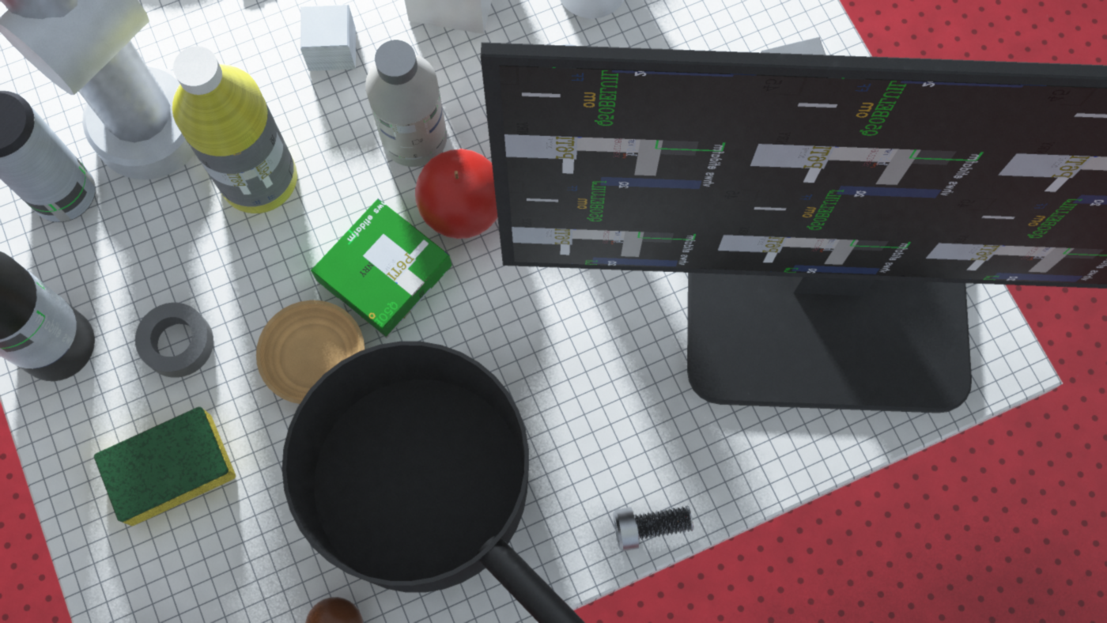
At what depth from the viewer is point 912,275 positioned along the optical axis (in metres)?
0.893

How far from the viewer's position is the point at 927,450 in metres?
1.747

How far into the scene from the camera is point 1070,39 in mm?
1940

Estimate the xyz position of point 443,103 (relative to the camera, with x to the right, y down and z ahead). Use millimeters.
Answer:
(-92, -174, 1033)

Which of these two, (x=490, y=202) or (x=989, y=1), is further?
(x=989, y=1)

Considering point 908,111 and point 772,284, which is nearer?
point 908,111

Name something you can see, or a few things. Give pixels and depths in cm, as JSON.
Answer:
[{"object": "monitor", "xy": [805, 202], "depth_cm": 77.0}, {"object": "bowl", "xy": [304, 346], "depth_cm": 96.6}]

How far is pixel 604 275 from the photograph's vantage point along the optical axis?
0.989m

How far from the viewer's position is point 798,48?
3.195 ft

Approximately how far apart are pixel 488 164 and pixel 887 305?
333 millimetres

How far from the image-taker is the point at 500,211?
2.646 ft

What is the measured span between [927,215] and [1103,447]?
3.728 feet

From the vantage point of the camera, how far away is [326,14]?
101.2 cm

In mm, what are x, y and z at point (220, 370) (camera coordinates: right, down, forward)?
(-260, 46, 964)

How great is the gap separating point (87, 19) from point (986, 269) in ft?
2.115

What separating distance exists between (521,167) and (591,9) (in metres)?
0.349

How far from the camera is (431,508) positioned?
929 mm

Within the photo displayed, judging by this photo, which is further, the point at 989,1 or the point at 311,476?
the point at 989,1
